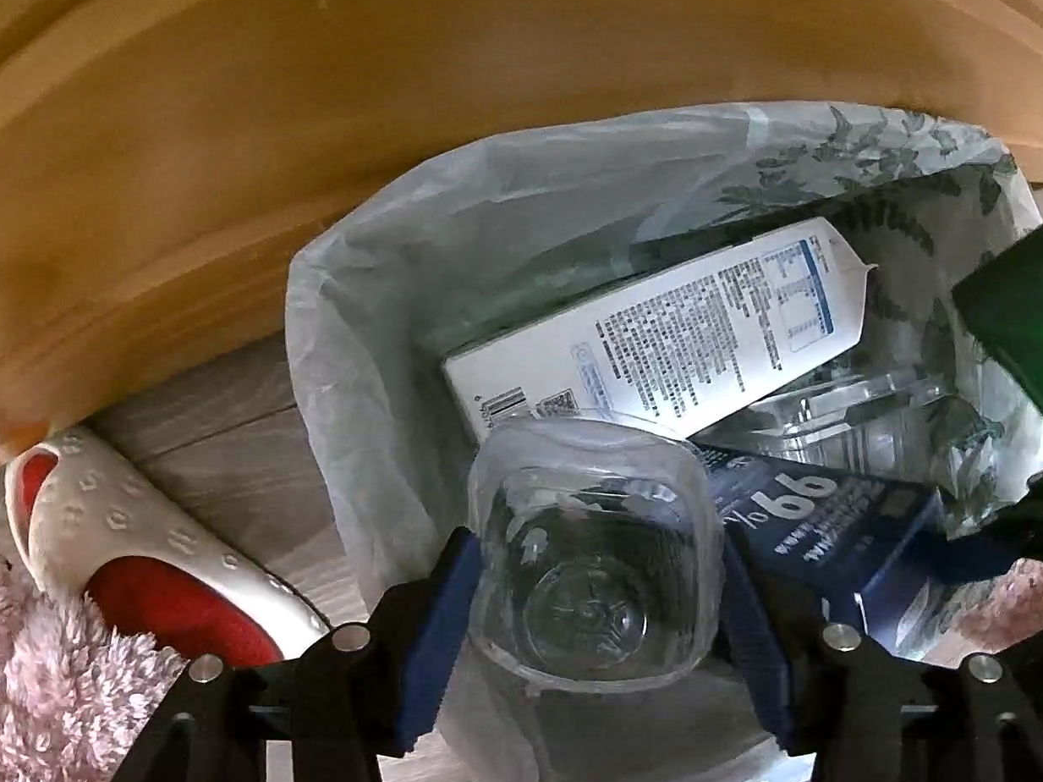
**width of the white printed carton at (669,330)? Measure in cm. Answer in JSON.**
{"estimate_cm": 7.2}

**Checking: how far is the white printed carton at (669,330) from my camera right now? Measure in cm. Answer in JSON.**
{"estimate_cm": 22.1}

